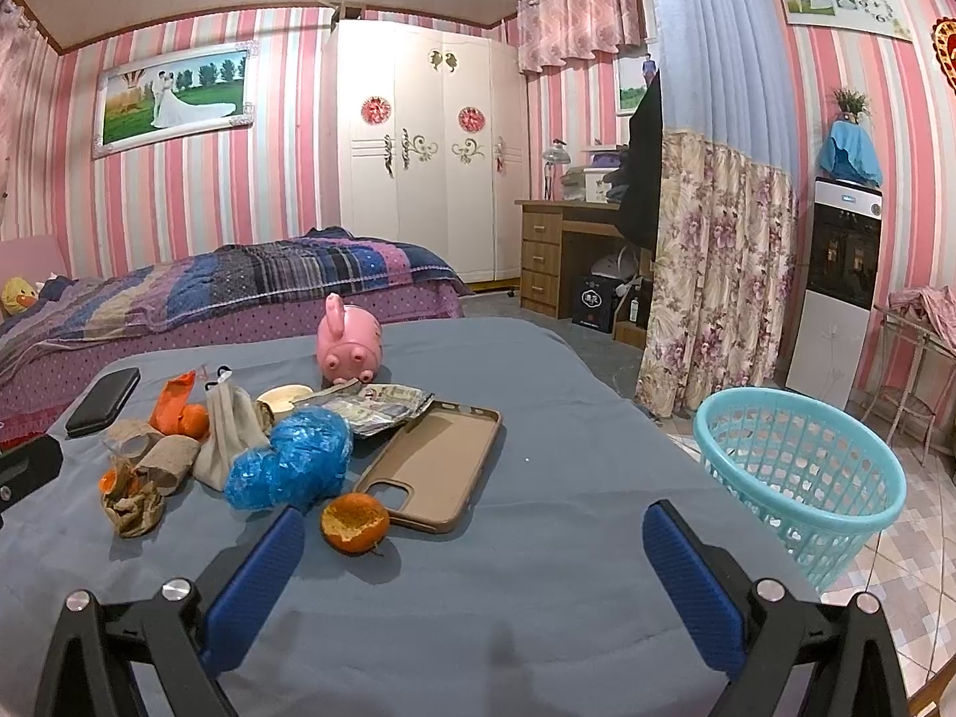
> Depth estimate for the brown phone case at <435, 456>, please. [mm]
315
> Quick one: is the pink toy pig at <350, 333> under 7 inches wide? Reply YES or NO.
YES.
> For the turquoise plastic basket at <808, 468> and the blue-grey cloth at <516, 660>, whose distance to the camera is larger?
turquoise plastic basket
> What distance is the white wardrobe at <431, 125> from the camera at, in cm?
250.2
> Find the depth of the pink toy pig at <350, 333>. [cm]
41.2
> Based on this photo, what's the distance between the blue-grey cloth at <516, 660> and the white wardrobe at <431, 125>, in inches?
121.1
